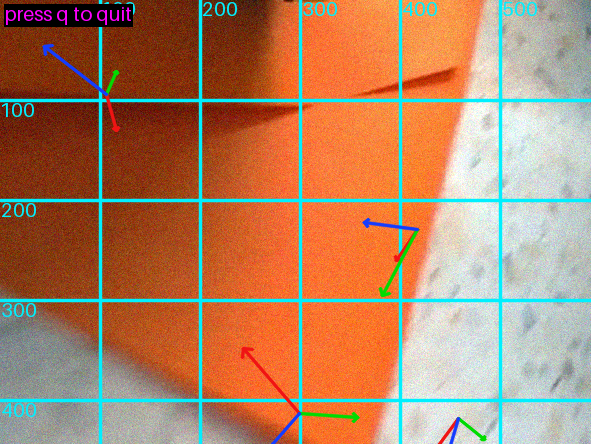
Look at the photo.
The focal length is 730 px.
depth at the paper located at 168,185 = 8 centimeters
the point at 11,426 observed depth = 6 centimeters
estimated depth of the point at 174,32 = 8 centimeters
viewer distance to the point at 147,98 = 8 centimeters
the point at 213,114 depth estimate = 8 centimeters
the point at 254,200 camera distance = 8 centimeters
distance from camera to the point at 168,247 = 8 centimeters
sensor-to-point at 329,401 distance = 9 centimeters
